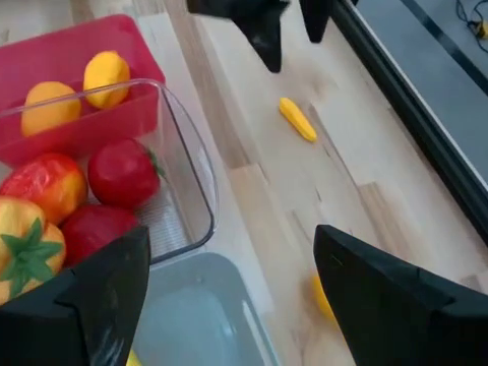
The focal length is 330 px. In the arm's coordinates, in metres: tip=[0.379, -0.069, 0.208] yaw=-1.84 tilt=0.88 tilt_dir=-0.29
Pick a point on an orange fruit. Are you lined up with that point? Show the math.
Orange fruit: at (46, 117)
Where the gripper would land if lowered vertically: (209, 325)
Offset right in the picture ≈ -0.158 m
Offset up in the picture ≈ 0.178 m
Picture right, in the arm's axes = (cos(yaw), sin(yaw)) = (cos(-1.84), sin(-1.84)) = (-0.266, -0.964)
Picture up, in the arm's axes = (-sin(yaw), cos(yaw)) = (0.964, -0.266)
Move = offset right · picture right + offset up · picture up = -0.158 · (-0.266, -0.964) + 0.178 · (0.964, -0.266) = (0.214, 0.105) m
Target = tip + move = (0.379, -0.069) + (0.214, 0.105) = (0.593, 0.036) m
Distance to move = √(0.214² + 0.105²) = 0.238 m
Lined up (within 0.02 m)? 0.238 ≥ 0.02, so no
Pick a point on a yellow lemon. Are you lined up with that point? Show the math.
Yellow lemon: at (107, 69)
Where the gripper would land if lowered vertically: (209, 325)
Offset right in the picture ≈ -0.111 m
Offset up in the picture ≈ 0.251 m
Picture right, in the arm's axes = (cos(yaw), sin(yaw)) = (cos(-1.84), sin(-1.84)) = (-0.266, -0.964)
Picture up, in the arm's axes = (-sin(yaw), cos(yaw)) = (0.964, -0.266)
Move = offset right · picture right + offset up · picture up = -0.111 · (-0.266, -0.964) + 0.251 · (0.964, -0.266) = (0.271, 0.040) m
Target = tip + move = (0.379, -0.069) + (0.271, 0.040) = (0.650, -0.029) m
Distance to move = √(0.271² + 0.040²) = 0.274 m
Lined up (within 0.02 m)? 0.274 ≥ 0.02, so no
